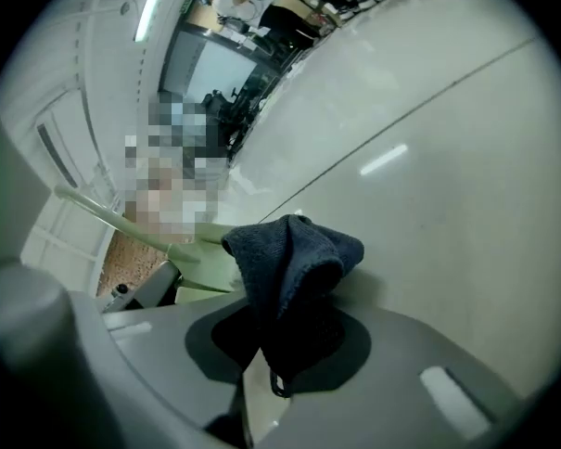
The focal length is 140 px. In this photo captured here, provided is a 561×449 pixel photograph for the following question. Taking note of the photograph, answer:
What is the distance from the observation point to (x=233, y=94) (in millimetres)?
1920

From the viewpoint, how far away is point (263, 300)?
80mm

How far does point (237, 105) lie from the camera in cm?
184.8

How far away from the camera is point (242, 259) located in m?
0.08

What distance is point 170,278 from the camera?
126mm

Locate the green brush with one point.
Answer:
(197,259)

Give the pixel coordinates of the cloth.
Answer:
(294,254)

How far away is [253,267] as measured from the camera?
0.256 feet
